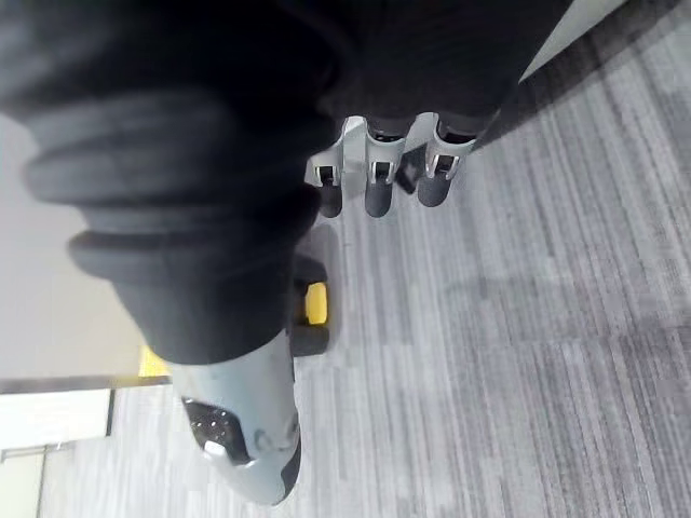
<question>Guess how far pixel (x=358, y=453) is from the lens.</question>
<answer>Approx. 79.7 centimeters.</answer>
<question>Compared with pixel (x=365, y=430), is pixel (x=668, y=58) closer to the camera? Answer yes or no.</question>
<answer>Yes.</answer>
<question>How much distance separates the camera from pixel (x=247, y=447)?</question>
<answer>Approx. 7.4 centimeters.</answer>
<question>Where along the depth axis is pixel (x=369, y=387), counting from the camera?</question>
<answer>Approx. 80.7 centimeters.</answer>
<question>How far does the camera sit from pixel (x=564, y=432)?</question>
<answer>Approx. 50.4 centimeters.</answer>
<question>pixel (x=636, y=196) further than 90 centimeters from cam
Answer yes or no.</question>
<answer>No.</answer>
